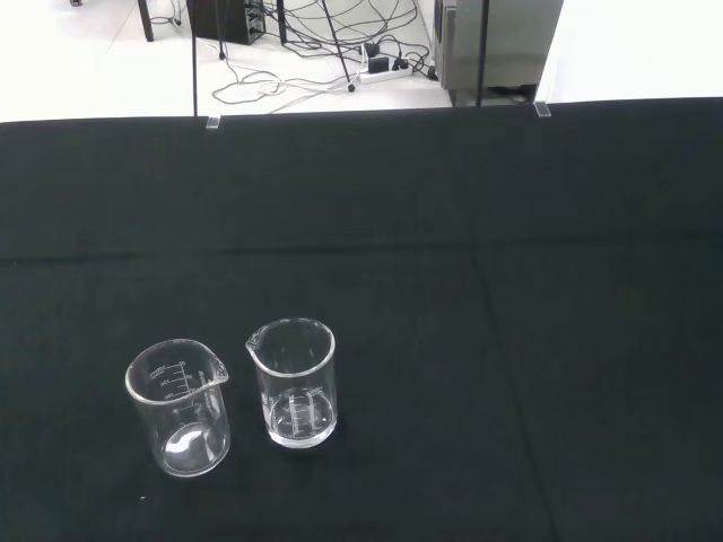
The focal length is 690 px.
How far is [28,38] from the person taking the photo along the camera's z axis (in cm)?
277.6

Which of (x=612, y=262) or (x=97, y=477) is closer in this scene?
(x=97, y=477)

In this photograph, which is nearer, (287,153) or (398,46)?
(287,153)

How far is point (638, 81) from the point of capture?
1.630m

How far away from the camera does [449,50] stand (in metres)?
2.170

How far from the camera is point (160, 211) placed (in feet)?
2.821

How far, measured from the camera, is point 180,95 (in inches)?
94.17

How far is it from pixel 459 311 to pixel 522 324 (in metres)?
0.065

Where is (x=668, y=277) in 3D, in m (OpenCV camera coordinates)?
(0.330, 0.005, 0.757)

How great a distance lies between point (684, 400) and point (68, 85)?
2394mm

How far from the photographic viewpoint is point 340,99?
2.385 m

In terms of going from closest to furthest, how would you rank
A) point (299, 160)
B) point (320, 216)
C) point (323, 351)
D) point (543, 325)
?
point (323, 351) < point (543, 325) < point (320, 216) < point (299, 160)

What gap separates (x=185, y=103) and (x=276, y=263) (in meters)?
1.741

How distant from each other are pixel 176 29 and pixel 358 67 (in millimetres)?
816

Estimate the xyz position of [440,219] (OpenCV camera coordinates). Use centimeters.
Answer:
(9.2, -6.5, 84.3)

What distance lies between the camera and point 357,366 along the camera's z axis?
0.663 m

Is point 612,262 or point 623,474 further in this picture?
point 612,262

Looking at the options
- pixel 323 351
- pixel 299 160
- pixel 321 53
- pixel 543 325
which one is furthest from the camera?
pixel 321 53

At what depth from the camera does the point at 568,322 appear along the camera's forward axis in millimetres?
706

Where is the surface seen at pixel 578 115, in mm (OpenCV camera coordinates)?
(320, -234, 1037)

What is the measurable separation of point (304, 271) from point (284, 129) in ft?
1.075

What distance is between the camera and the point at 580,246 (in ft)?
2.619

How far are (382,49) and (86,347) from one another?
88.36 inches
